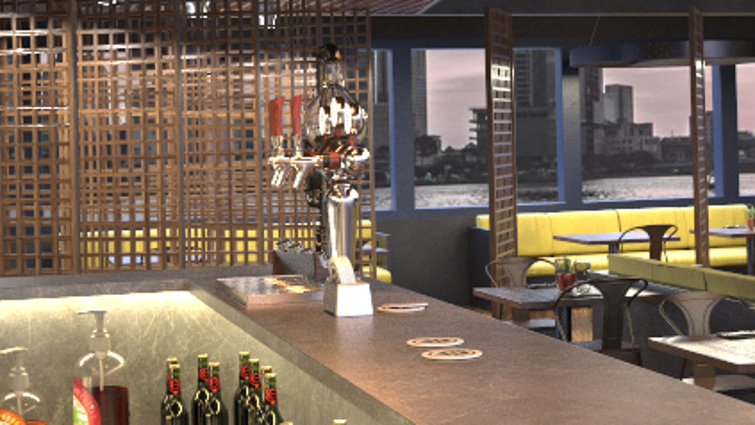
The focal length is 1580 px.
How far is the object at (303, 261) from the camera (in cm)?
375.1
